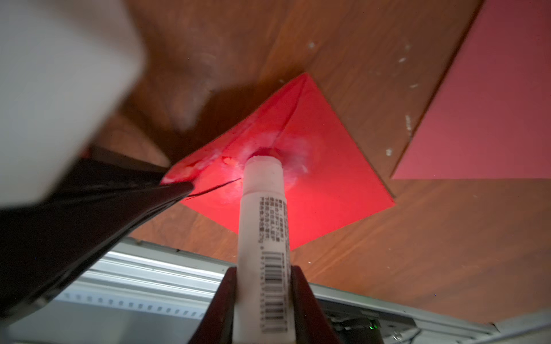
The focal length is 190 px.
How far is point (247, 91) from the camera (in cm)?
9.2
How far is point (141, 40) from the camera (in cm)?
7.8
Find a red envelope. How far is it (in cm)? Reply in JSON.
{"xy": [335, 191], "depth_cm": 13.2}
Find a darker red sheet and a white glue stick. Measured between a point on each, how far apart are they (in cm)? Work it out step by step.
Darker red sheet: at (483, 135), depth ≈ 10.9 cm
White glue stick: at (263, 308), depth ≈ 6.8 cm
Difference in the image plane ≈ 13.9 cm
Depth difference = 10.9 - 6.8 = 4.1 cm
Total distance = √(difference in the image plane² + depth difference²) = √(13.9² + 4.1²) = 14.5 cm
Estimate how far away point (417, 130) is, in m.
0.11
